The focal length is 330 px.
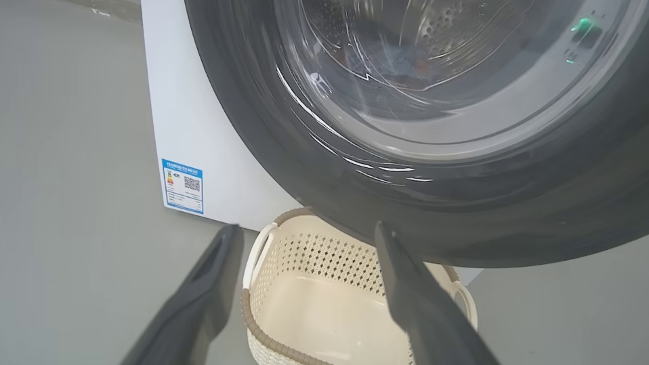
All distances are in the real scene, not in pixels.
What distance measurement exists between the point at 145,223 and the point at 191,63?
1.037ft

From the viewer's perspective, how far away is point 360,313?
0.57m

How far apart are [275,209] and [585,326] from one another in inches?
24.58

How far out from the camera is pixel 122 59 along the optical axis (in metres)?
0.91

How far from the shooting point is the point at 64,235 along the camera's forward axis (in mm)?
516

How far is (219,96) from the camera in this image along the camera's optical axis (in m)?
0.39

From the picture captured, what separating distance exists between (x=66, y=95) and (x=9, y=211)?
0.35m

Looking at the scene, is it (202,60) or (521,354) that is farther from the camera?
(521,354)

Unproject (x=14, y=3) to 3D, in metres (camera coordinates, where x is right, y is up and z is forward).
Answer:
(-0.976, 0.563, 0.962)

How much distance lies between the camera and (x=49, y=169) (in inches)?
23.43

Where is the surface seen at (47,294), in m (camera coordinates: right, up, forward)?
(-0.388, -0.158, 0.449)

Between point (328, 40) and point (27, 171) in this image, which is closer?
point (328, 40)

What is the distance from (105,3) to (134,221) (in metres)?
0.86

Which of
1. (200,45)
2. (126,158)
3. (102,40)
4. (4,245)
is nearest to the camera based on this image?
(200,45)

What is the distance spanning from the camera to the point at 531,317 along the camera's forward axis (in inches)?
24.31

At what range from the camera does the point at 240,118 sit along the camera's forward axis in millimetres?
396

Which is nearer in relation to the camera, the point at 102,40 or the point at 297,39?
the point at 297,39

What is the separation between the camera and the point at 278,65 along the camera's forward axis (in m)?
0.36

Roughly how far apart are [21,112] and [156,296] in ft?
1.78

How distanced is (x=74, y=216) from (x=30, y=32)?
73.4cm

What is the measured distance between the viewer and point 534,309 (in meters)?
0.63

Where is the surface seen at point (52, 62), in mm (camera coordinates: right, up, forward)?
(-704, 310, 814)

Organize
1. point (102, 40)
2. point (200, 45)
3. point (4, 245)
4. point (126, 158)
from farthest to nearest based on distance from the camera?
point (102, 40), point (126, 158), point (4, 245), point (200, 45)
